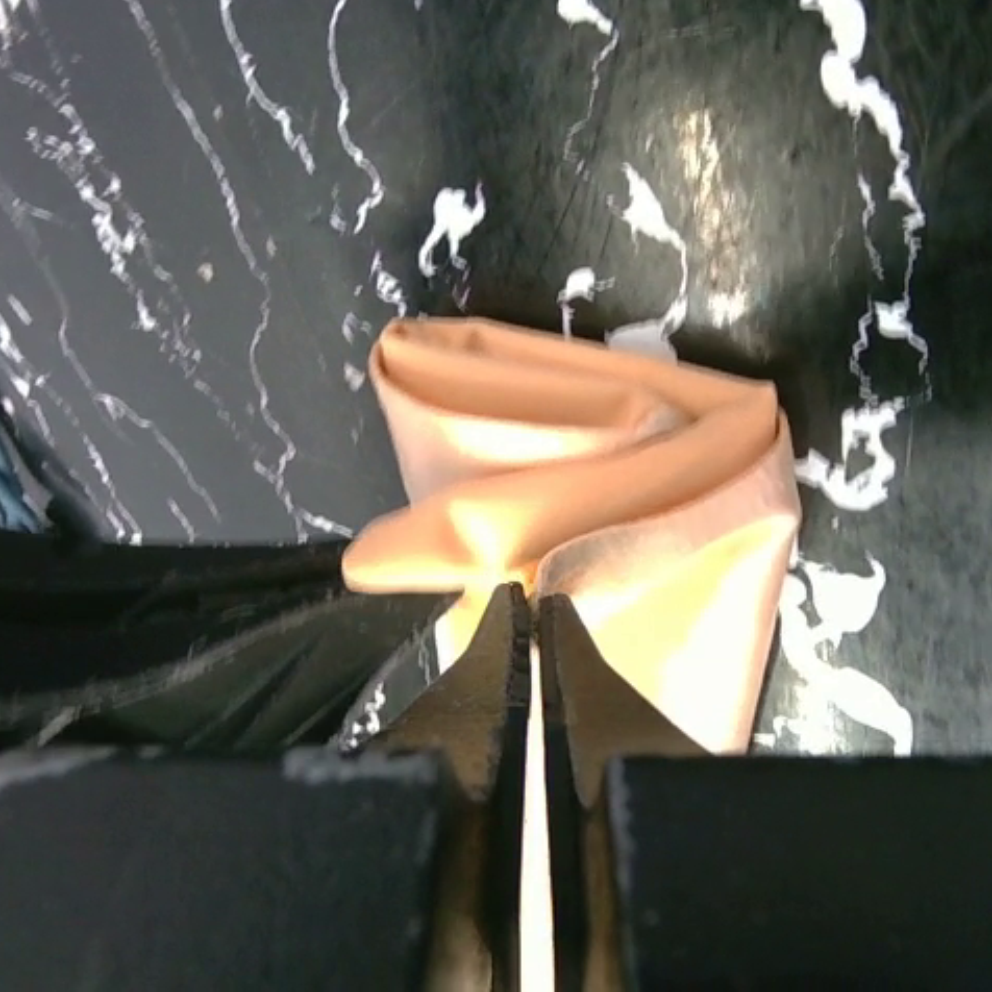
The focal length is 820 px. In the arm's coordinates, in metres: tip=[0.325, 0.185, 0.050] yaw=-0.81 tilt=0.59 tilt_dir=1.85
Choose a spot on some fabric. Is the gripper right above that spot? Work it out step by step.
Fabric: at (590, 472)
Going straight down, the gripper lands at: (633, 496)
Gap right in the image ≈ 0.004 m
Gap up in the image ≈ 0.023 m
Image right, in the arm's axes = (cos(yaw), sin(yaw)) = (cos(-0.81), sin(-0.81)) = (0.689, -0.724)
Image up, in the arm's axes = (-sin(yaw), cos(yaw)) = (0.724, 0.689)
Move = gap right × image right + gap up × image up = 0.004 × (0.689, -0.724) + 0.023 × (0.724, 0.689) = (0.019, 0.013) m
New position = tip + move = (0.325, 0.185) + (0.019, 0.013) = (0.344, 0.198) m
Distance to move = √(0.019² + 0.013²) = 0.023 m
Lined up (within 0.02 m)? 0.023 ≥ 0.02, so no
